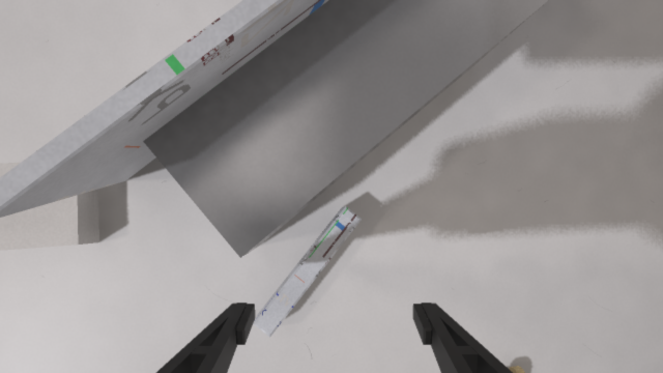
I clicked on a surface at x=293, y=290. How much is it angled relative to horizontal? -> 0°
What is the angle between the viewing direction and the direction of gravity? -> 7°
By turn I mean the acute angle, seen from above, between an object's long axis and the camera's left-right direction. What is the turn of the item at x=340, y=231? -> 52°
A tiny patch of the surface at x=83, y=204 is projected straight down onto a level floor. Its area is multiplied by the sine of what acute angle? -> 0°
